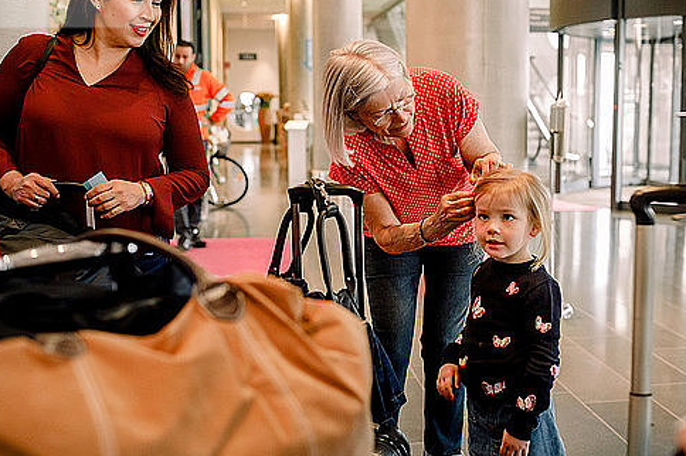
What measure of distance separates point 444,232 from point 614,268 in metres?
5.32

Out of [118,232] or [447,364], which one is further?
[447,364]

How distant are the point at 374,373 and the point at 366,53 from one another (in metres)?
0.92

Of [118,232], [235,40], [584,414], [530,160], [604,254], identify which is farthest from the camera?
[235,40]

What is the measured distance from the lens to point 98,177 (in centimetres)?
229

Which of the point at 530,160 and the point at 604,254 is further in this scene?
the point at 530,160

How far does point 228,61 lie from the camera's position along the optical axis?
132 ft

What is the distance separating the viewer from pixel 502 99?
16.3 feet

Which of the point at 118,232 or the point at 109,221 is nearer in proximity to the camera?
the point at 118,232

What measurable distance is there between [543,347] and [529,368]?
6cm

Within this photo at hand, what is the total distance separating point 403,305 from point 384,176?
42 cm

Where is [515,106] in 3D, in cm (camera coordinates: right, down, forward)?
(101, -71, 499)

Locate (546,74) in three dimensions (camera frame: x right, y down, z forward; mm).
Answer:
(4708, -3559, 19617)

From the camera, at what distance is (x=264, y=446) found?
1010 millimetres

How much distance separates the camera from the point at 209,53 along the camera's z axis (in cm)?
2282

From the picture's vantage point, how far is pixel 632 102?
14898mm

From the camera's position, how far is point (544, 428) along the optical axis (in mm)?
2296

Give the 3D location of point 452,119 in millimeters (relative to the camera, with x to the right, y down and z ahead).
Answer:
(337, -333, 2609)

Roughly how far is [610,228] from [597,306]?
4351 millimetres

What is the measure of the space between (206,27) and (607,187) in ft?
36.2

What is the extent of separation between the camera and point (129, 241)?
4.18 ft

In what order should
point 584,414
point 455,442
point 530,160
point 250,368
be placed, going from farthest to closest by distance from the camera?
point 530,160 > point 584,414 > point 455,442 > point 250,368

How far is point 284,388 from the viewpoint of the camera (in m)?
1.05
